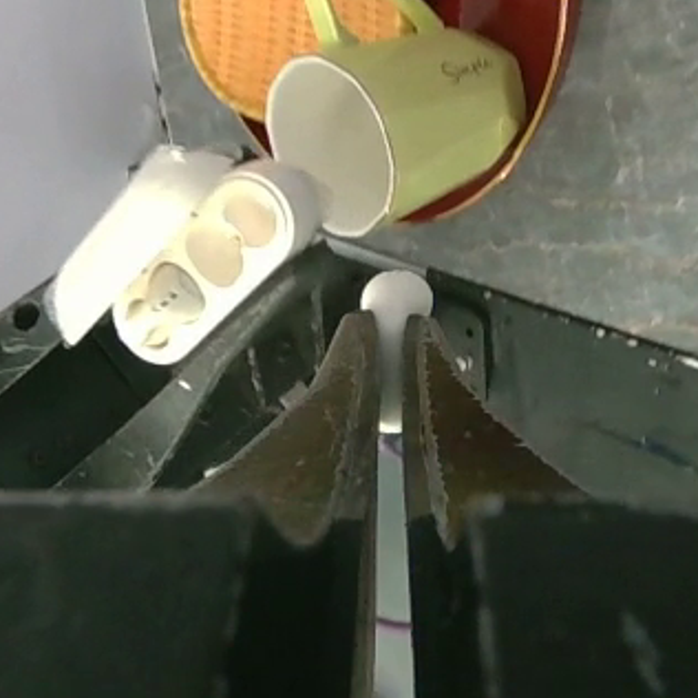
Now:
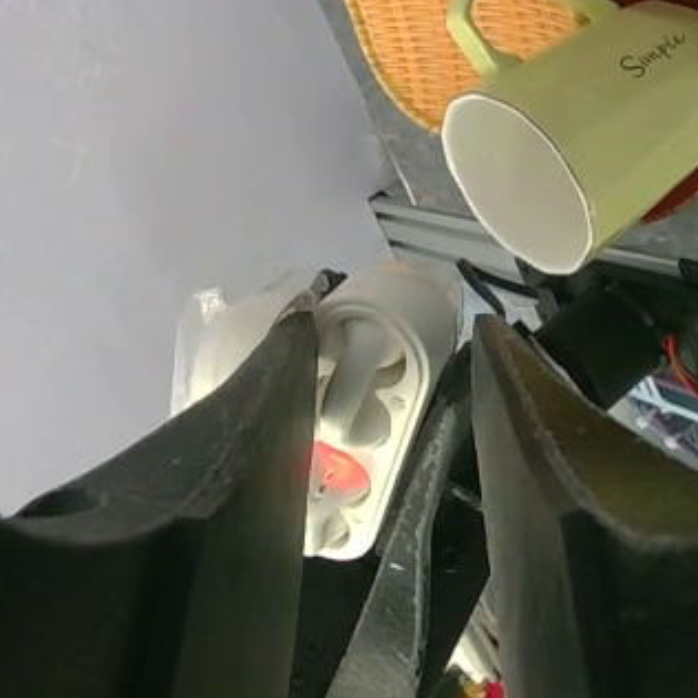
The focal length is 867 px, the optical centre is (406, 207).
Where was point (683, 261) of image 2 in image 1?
[431, 270]
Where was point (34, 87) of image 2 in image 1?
out of view
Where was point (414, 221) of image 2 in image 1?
hidden
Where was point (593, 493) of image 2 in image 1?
on the gripper
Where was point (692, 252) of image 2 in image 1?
[441, 263]
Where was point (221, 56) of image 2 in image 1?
out of view
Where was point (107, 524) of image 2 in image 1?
on the gripper
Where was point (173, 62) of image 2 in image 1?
out of view
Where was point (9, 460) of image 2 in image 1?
out of view
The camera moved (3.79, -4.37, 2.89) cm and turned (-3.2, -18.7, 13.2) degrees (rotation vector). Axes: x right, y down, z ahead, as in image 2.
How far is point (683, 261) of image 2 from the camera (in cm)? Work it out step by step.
In image 1: (431, 270)
Lens distortion: small
Corrected for the turn = (431, 270) rotated by (3.2, 18.7, -13.2) degrees = (734, 182)
Shift in y = 182 - 261 = -79 px
Pixels from centre = 182 - 207 = -25 px
Depth = (focal length * move down - pixels from centre * move ahead) / shift = (867 * (-4.37) - (-25) * 2.89) / (-79) = (-3788.79 - (-72.25)) / (-79) = -3716.54 / (-79) = 47.0 cm
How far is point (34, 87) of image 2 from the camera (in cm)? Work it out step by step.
In image 1: out of view, so can't triangulate
Depth by eye ≈ 63.5 cm
